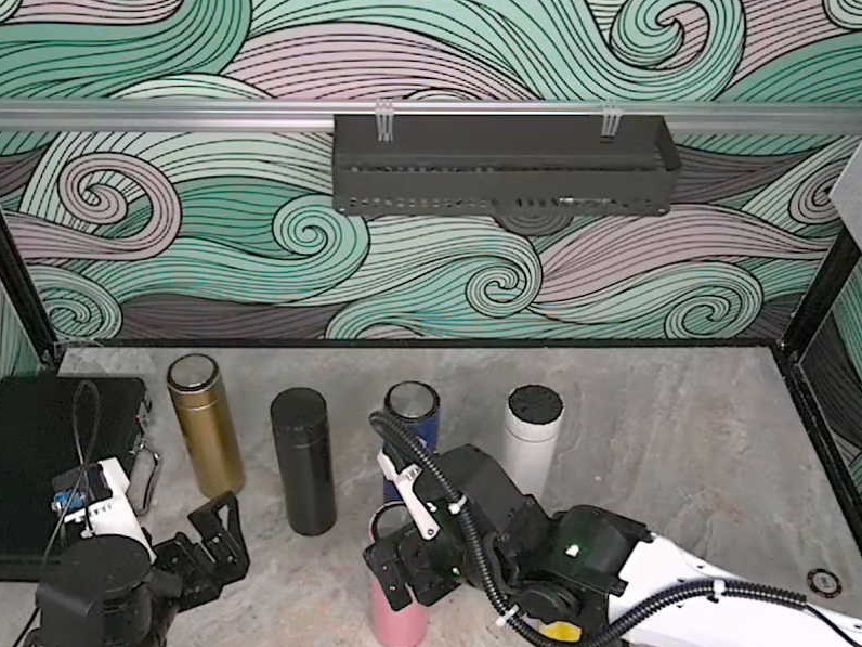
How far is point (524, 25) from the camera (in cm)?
90.6
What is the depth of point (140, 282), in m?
1.19
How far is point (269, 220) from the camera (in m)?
1.12
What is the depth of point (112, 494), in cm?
61.7
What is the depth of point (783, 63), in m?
0.94
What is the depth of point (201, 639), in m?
0.93
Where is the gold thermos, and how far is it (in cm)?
(197, 388), 89.4 cm
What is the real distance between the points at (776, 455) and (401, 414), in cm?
58.9
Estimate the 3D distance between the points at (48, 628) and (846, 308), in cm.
113.5
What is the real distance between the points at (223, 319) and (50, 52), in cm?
43.7
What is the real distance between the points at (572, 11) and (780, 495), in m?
0.68
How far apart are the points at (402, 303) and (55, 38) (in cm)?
57.6
